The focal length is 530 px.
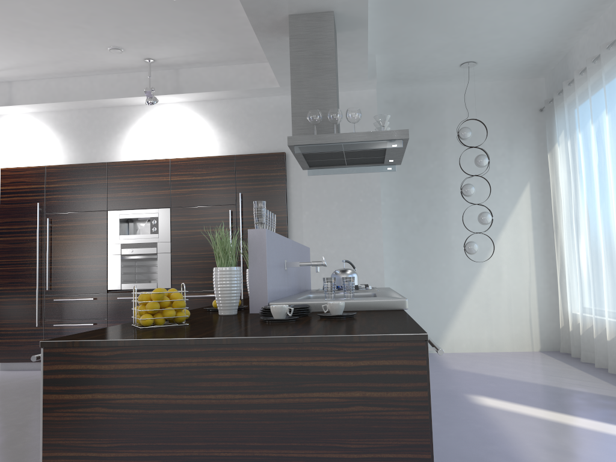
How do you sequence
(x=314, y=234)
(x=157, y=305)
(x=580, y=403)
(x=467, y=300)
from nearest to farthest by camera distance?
(x=157, y=305), (x=580, y=403), (x=314, y=234), (x=467, y=300)

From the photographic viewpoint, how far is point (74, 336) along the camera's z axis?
6.24 feet

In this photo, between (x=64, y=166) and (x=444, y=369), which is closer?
(x=444, y=369)

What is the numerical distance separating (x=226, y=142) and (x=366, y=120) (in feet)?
5.55

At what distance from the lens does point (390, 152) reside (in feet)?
14.4

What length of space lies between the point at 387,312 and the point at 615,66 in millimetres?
3874

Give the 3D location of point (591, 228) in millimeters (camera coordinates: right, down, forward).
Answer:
(2903, -22, 5472)

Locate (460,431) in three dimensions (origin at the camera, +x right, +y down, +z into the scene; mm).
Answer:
(992, 1305, 3470)

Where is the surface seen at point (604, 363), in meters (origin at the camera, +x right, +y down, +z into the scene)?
(2.97, 1.33, 5.35)

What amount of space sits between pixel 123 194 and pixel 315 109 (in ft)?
10.5

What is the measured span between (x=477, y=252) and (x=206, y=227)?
3448 millimetres

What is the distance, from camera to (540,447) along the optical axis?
3.12m

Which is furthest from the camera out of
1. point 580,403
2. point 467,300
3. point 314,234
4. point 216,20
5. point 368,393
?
point 467,300

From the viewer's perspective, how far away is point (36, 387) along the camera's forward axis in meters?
5.41

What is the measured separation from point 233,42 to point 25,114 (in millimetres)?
3068

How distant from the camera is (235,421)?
1697mm

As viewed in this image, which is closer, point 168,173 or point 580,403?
point 580,403

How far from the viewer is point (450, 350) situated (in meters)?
6.80

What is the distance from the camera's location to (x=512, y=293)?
677 cm

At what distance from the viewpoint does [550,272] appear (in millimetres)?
6738

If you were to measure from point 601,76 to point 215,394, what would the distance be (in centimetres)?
514

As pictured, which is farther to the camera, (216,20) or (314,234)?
(314,234)

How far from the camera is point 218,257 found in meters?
2.73
